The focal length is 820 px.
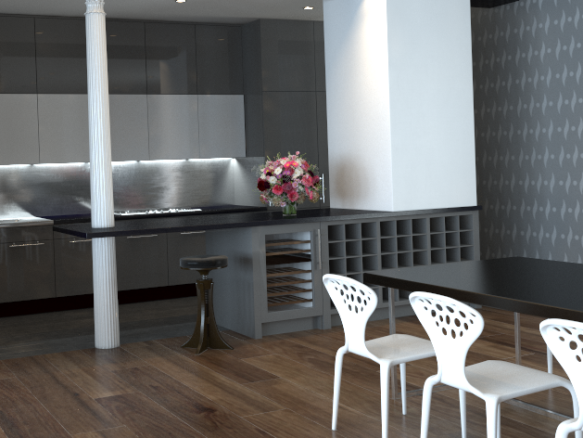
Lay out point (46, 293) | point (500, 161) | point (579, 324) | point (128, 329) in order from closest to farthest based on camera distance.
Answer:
point (579, 324) < point (128, 329) < point (46, 293) < point (500, 161)

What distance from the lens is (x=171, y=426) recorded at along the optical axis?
4439 mm

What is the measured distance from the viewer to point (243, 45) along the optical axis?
9.34 metres

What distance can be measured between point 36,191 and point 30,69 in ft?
4.33

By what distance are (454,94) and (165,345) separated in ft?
11.1

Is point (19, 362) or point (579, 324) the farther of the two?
point (19, 362)

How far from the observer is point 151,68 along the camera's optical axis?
879 cm

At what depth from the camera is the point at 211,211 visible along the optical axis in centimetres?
876

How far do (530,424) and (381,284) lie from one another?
1.04 m

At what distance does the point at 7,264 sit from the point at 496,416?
5.60 metres

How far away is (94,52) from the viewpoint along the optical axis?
6195 millimetres

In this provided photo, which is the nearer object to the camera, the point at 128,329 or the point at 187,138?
the point at 128,329

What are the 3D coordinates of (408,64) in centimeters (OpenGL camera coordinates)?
(101, 134, -719)

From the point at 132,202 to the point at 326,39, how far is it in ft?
9.58

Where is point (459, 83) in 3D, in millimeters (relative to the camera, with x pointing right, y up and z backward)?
(1500, 1214, -7478)

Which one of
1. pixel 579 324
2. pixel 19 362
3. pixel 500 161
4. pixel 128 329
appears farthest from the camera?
pixel 500 161

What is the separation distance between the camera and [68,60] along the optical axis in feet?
27.3

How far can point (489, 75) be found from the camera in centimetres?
860

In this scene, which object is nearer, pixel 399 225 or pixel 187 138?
pixel 399 225

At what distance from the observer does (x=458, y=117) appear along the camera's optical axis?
24.6ft

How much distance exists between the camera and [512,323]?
7.02m

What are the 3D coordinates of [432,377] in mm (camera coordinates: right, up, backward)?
(609, -686, -3700)

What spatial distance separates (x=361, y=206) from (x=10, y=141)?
3.56m
